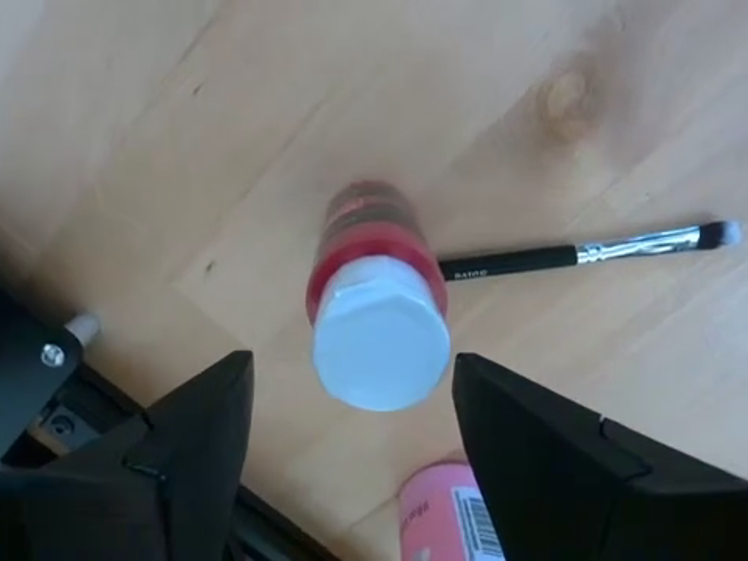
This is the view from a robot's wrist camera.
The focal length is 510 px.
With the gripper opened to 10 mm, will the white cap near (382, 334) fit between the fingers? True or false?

false

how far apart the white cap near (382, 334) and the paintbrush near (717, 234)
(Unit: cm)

about 15 cm

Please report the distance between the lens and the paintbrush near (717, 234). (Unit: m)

about 0.17 m

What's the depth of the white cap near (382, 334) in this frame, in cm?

about 10 cm

